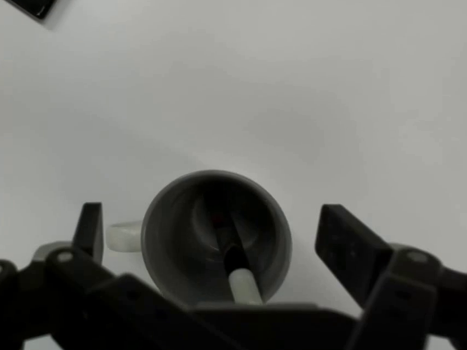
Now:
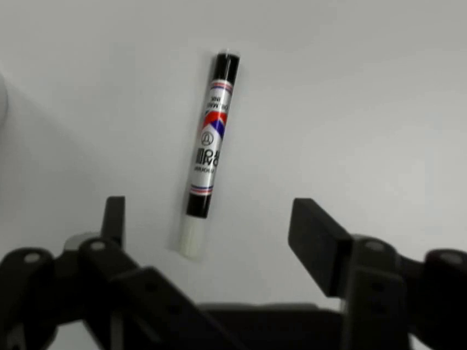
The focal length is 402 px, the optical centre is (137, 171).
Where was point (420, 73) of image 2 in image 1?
out of view
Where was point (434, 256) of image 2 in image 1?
on the gripper
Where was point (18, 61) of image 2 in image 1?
[263, 175]
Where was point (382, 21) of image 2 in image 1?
out of view
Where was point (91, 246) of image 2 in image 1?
on the gripper
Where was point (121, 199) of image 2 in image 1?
on the gripper
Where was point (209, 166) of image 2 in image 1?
hidden
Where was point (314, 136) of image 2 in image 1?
out of view
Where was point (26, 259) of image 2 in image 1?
on the gripper
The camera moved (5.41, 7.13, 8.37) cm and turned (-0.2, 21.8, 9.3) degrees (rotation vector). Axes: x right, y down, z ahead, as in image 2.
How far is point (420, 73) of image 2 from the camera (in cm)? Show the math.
In image 1: out of view, so can't triangulate
Estimated depth ≈ 30.4 cm
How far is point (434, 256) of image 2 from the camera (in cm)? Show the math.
In image 1: it moves with the camera, so can't triangulate
Estimated depth ≈ 11.4 cm
